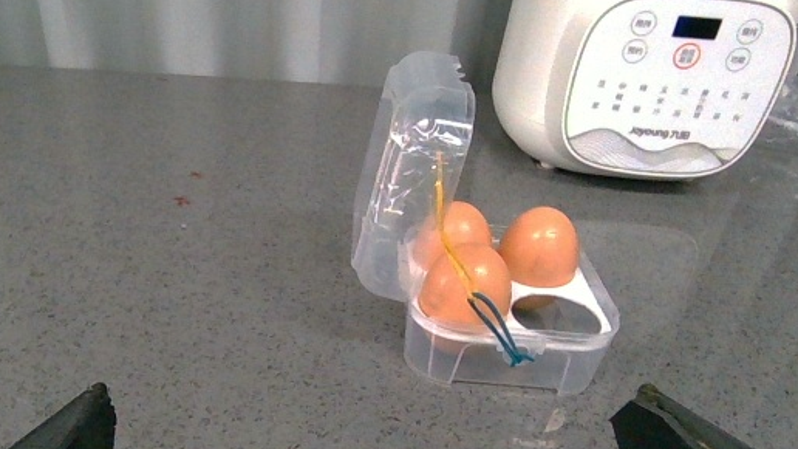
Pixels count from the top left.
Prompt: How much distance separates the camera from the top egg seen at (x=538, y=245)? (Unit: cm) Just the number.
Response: 31.0

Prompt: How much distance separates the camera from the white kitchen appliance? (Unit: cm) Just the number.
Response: 44.1

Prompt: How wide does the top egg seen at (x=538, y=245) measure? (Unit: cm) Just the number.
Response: 3.9

